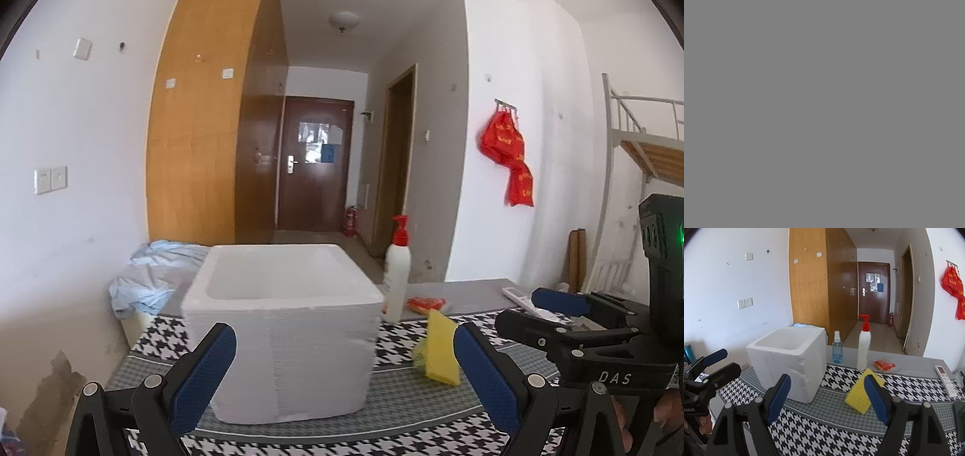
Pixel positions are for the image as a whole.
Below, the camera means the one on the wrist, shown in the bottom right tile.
[INFO] the orange packet near (884, 365) z-depth: 15 inches
[INFO] camera range gap the white pump bottle near (863, 346) over the yellow sponge near (858, 394): 4 inches
[INFO] point-to-point distance the blue spray bottle near (837, 348)–the orange packet near (884, 365): 8 inches
[INFO] which nearer the white foam box near (788, 360) vs the blue spray bottle near (837, 348): the white foam box
[INFO] camera range to point (782, 332): 16 inches
[INFO] point (897, 287) z-depth: 101 inches
